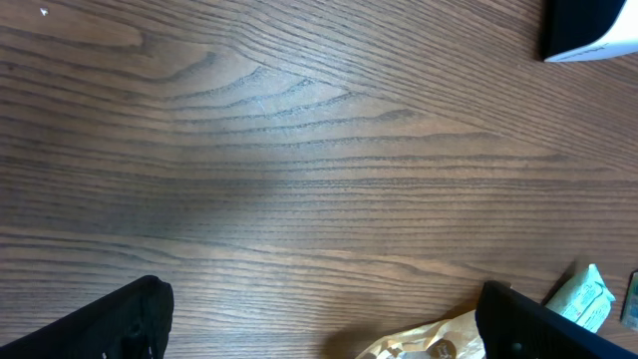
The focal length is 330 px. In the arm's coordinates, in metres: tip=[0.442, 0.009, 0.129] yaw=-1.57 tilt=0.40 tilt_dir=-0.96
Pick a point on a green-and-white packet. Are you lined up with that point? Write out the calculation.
Green-and-white packet: pixel (581, 300)
Going straight down, the gripper lands at: (251, 186)
Gap right in the picture: about 0.341 m
Gap up in the picture: about -0.148 m
Picture right, in the arm's axes = (cos(yaw), sin(yaw)) = (cos(-1.57), sin(-1.57)) = (0.001, -1.000)
Picture up, in the arm's axes = (-sin(yaw), cos(yaw)) = (1.000, 0.001)
Move = gap right * picture right + gap up * picture up = 0.341 * (0.001, -1.000) + (-0.148) * (1.000, 0.001) = (-0.148, -0.341) m
Goal = tip + move = (0.442, 0.009) + (-0.148, -0.341) = (0.294, -0.332) m
Length of the move = sqrt((-0.148)^2 + (-0.341)^2) = 0.372 m
Lined up (within 0.02 m)? 0.372 >= 0.02, so no
